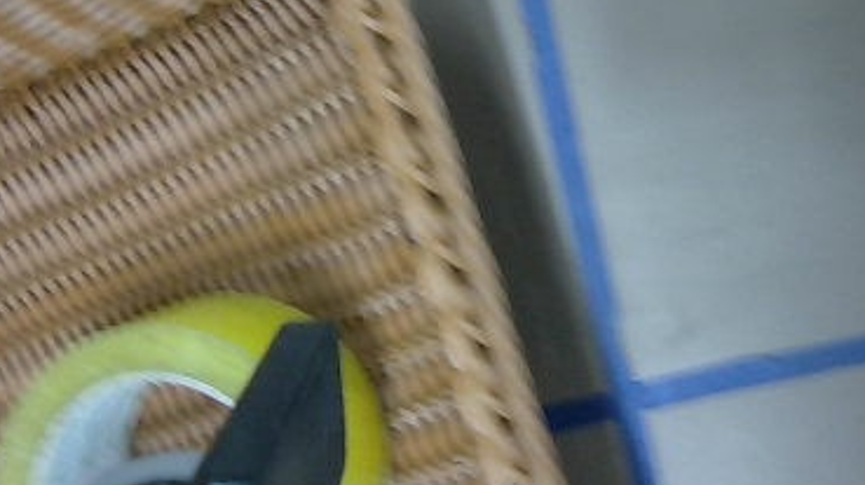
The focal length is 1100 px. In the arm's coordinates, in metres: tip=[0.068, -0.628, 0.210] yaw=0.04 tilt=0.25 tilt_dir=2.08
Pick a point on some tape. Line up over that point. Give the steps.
Tape: at (66, 436)
Going straight down, the gripper lands at: (709, 206)
Error right in the picture ≈ -0.199 m
Error up in the picture ≈ -0.067 m
Picture right, in the arm's axes = (cos(yaw), sin(yaw)) = (cos(0.04), sin(0.04)) = (0.999, 0.040)
Picture up, in the arm's axes = (-sin(yaw), cos(yaw)) = (-0.040, 0.999)
Move = error right × picture right + error up × picture up = -0.199 × (0.999, 0.040) + (-0.067) × (-0.040, 0.999) = (-0.196, -0.075) m
Goal = tip + move = (0.068, -0.628) + (-0.196, -0.075) = (-0.128, -0.703) m
Length of the move = √((-0.196)² + (-0.075)²) = 0.210 m
Lined up before moving (within 0.02 m)? 0.210 ≥ 0.02, so no
